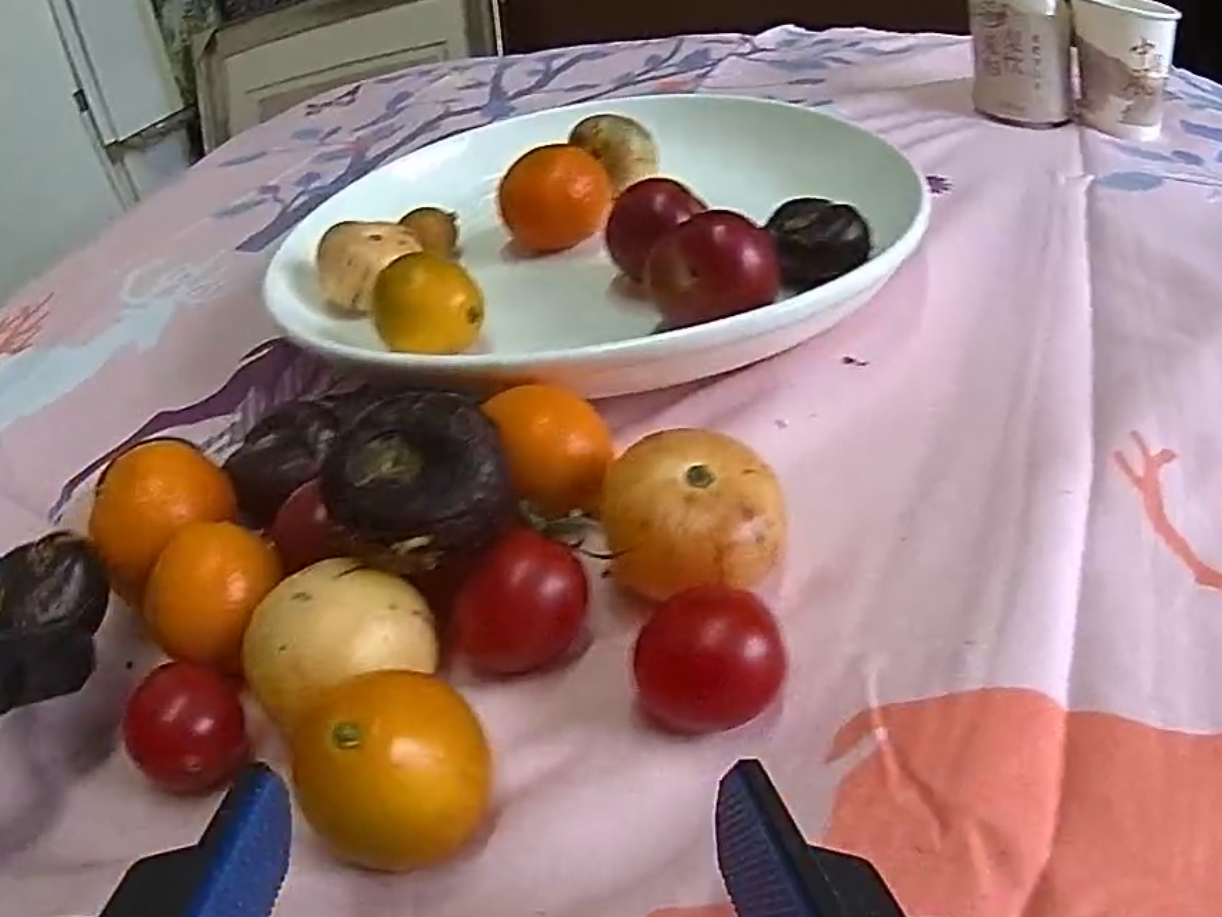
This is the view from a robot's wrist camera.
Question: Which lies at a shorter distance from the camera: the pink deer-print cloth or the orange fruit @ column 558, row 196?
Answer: Pretty sure it's the pink deer-print cloth.

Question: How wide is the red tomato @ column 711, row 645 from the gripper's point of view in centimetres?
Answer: Somewhere near 2.9 cm.

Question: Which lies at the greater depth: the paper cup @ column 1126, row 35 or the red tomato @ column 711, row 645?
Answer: Farther: the paper cup

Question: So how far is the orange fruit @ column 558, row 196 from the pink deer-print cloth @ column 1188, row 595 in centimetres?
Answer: My estimate is 25.7 cm.

